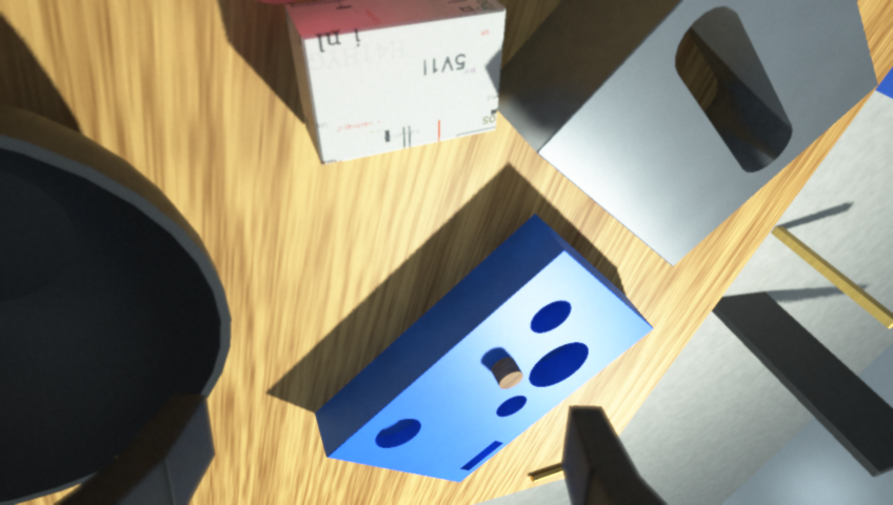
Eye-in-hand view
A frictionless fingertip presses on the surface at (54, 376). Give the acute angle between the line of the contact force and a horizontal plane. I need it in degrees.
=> 41
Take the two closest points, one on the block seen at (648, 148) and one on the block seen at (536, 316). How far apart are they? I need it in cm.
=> 3
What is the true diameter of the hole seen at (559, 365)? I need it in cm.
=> 4
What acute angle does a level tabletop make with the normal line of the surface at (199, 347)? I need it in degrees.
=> 17
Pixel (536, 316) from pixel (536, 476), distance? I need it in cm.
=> 25
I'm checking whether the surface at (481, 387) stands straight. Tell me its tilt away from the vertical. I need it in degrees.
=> 90
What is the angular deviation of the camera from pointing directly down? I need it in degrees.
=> 48
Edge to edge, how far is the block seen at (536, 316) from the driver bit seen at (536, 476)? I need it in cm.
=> 13
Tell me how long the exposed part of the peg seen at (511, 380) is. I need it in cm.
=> 1
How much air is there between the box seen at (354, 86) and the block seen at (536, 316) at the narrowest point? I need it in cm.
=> 8
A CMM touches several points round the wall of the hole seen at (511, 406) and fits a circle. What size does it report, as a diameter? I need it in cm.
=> 2
